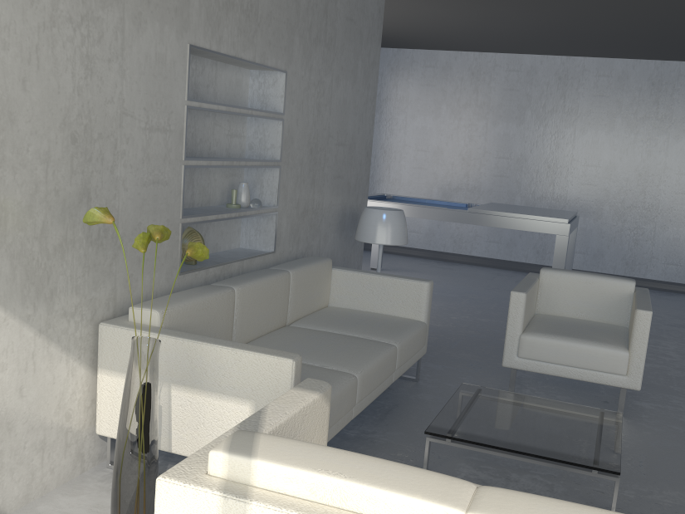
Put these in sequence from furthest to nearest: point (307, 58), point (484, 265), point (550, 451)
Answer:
point (484, 265), point (307, 58), point (550, 451)

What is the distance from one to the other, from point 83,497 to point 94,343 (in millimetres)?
554

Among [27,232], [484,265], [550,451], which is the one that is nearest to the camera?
[27,232]

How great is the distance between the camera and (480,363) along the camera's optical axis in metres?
4.72

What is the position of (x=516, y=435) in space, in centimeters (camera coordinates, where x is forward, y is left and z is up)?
(302, -72, -74)

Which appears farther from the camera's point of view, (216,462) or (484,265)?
(484,265)

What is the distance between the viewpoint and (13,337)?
95.5 inches

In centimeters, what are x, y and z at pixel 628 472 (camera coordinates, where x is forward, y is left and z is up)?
(319, -126, -95)

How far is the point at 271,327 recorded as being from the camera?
3.66 m

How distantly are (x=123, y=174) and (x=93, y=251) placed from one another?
0.32 m

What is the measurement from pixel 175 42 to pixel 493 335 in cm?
338

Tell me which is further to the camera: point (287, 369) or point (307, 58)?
point (307, 58)

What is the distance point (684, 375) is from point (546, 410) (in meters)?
1.96

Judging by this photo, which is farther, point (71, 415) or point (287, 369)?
point (71, 415)

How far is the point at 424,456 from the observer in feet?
9.99

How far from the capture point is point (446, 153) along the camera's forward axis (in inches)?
348

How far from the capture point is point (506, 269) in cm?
872

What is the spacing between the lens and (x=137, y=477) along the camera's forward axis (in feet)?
7.64

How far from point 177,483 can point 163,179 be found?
1.75m

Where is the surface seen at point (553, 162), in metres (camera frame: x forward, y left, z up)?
(8.39, -2.43, 1.09)

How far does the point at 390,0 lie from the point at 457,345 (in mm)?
2902

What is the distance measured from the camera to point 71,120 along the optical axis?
2545 mm

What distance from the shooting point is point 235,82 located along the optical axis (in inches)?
154
